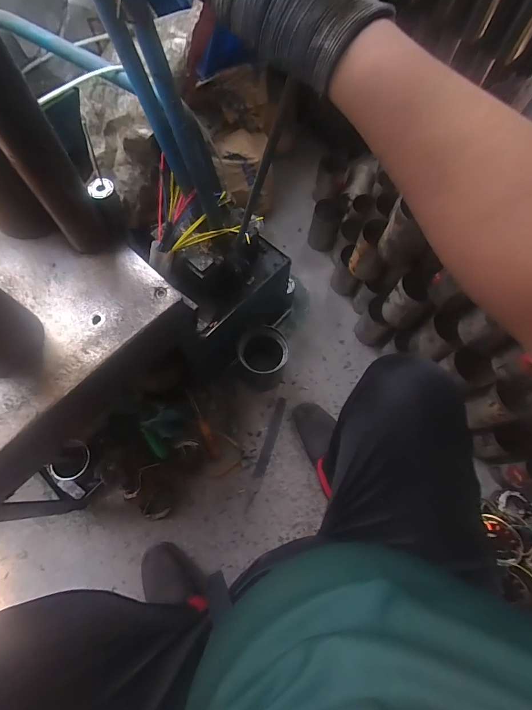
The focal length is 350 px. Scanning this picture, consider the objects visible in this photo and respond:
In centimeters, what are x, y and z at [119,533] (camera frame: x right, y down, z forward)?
(-34.5, 42.3, 81.4)

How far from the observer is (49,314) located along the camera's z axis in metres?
0.52

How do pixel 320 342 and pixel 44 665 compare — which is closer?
pixel 44 665

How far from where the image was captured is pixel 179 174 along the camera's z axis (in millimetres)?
571

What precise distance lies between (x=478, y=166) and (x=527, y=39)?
1134mm

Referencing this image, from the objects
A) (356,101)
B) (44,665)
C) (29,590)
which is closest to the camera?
(356,101)

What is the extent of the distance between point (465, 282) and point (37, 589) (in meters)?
1.02

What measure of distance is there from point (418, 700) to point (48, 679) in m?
0.43

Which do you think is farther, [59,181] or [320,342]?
[320,342]

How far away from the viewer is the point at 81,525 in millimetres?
808

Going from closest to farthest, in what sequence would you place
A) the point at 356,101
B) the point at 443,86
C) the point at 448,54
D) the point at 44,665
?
the point at 443,86
the point at 356,101
the point at 44,665
the point at 448,54

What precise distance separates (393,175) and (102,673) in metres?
0.63

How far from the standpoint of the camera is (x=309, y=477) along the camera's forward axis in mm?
887

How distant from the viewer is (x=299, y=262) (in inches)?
41.93

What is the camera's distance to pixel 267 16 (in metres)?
0.22

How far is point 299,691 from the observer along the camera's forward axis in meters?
0.25

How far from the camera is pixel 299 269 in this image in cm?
106.6

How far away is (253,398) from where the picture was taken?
940mm

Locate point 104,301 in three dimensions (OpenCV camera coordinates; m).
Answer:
(-0.249, -0.082, 0.535)

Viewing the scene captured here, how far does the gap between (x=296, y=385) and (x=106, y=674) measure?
2.285 ft

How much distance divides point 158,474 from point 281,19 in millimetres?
832

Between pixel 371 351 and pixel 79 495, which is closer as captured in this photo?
pixel 79 495

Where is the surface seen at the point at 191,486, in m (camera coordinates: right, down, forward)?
(-0.182, 0.322, 0.843)
